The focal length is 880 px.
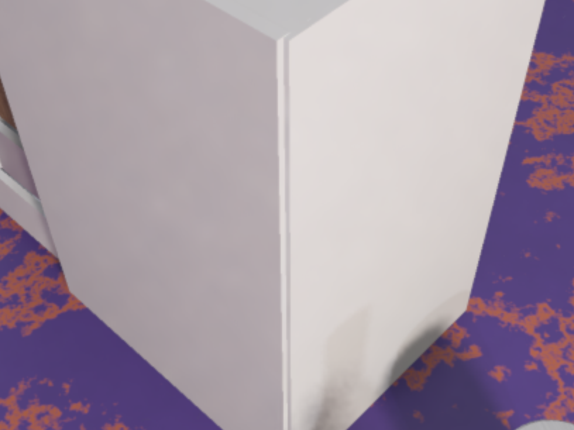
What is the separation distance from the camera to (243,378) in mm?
636

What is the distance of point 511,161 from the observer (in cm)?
95.0

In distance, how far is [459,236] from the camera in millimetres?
692

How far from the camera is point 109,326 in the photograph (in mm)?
809

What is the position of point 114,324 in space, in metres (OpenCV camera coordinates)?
(-0.158, 0.101, 0.793)

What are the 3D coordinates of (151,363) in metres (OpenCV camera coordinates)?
(-0.122, 0.133, 0.779)

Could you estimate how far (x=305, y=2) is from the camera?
0.40 meters

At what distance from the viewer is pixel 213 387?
2.278 feet

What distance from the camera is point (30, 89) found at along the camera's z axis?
611mm

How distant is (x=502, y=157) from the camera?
0.67 meters

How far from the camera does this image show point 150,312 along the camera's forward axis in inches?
27.60

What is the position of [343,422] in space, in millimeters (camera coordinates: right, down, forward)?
(46, 171, 723)
